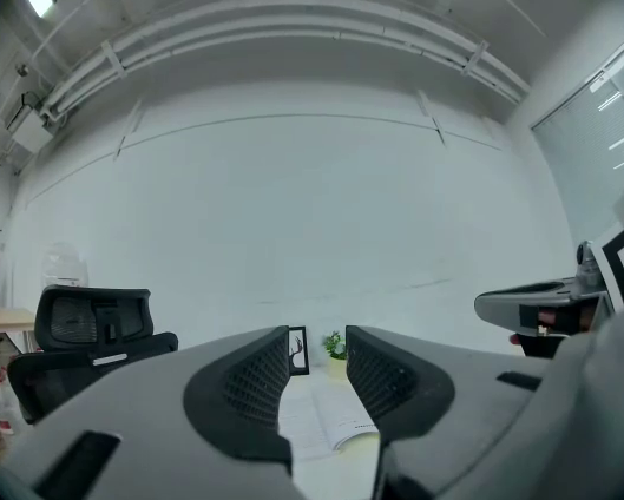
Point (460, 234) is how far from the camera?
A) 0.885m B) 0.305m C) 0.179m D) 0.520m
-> A
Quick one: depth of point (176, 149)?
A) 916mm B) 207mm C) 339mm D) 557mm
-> A
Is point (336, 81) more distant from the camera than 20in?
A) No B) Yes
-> B
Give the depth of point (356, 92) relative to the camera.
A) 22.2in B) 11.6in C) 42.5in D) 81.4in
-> C
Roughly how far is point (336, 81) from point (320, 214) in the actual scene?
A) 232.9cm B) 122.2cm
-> B
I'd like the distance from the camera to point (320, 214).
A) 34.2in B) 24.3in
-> A
